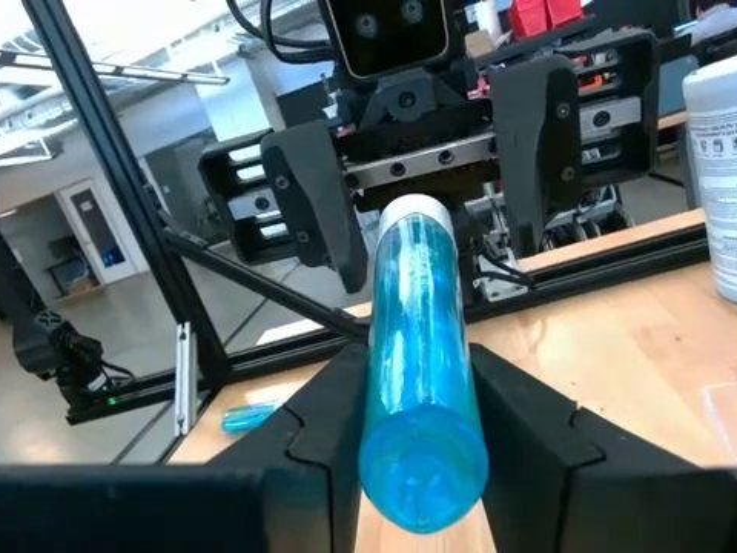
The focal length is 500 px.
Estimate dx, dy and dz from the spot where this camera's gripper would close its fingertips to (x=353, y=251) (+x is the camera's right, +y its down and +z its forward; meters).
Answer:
(-0.014, -0.027, 0.047)

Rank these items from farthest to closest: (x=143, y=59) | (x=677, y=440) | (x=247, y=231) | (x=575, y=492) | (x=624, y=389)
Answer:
(x=143, y=59)
(x=624, y=389)
(x=677, y=440)
(x=247, y=231)
(x=575, y=492)

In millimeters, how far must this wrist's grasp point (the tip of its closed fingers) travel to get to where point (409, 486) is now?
37

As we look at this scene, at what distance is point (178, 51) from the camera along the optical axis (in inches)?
195.43

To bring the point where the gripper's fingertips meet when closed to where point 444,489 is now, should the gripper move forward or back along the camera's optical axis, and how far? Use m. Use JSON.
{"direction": "back", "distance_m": 0.034}

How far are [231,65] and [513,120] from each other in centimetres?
553.0

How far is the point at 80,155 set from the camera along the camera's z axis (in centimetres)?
500.3

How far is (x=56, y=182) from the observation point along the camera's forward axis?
5011mm

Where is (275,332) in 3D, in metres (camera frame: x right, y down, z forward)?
(-0.155, 0.093, 0.824)

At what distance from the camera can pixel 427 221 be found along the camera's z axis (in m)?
0.13

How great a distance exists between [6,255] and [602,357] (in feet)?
2.67

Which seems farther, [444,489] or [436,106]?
[436,106]

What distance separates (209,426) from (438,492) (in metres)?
0.58

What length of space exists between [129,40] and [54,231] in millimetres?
2075

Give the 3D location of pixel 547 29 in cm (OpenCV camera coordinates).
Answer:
(69.6, -96.1, 192.8)

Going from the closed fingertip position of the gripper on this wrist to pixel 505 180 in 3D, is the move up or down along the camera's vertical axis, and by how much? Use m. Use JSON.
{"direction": "up", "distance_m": 0.048}

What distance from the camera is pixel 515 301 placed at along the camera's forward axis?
0.61 m

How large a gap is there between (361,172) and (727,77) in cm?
36.5

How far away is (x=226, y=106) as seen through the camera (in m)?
5.11

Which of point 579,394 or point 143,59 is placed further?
point 143,59

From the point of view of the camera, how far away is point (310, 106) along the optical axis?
4188mm

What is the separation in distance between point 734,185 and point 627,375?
7.27 inches

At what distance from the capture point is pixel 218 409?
0.64 m

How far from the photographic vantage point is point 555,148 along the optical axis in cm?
18.1

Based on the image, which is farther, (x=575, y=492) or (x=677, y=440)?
(x=677, y=440)

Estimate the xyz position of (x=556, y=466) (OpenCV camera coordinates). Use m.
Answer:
(0.023, 0.023, 0.061)

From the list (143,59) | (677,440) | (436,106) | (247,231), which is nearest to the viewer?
(436,106)
